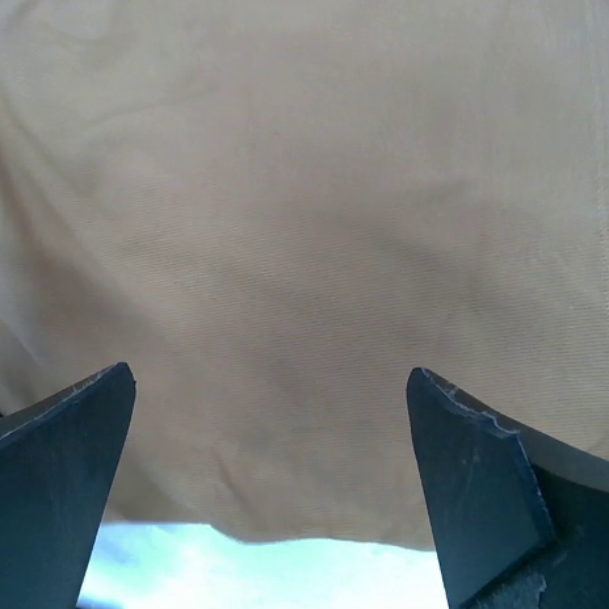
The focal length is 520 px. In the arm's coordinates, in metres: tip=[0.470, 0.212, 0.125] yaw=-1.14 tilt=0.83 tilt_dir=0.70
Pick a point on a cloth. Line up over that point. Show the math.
Cloth: pixel (277, 204)
Going straight down, the gripper lands at: (335, 338)
Gap right in the picture ≈ -0.029 m
Gap up in the picture ≈ 0.064 m
Picture right, in the arm's axes = (cos(yaw), sin(yaw)) = (cos(-1.14), sin(-1.14)) = (0.418, -0.909)
Picture up, in the arm's axes = (-sin(yaw), cos(yaw)) = (0.909, 0.418)
Move = gap right · picture right + gap up · picture up = -0.029 · (0.418, -0.909) + 0.064 · (0.909, 0.418) = (0.046, 0.053) m
Goal = tip + move = (0.470, 0.212) + (0.046, 0.053) = (0.516, 0.265) m
Distance to move = √(0.046² + 0.053²) = 0.070 m
Already lined up (within 0.02 m)? 0.070 ≥ 0.02, so no
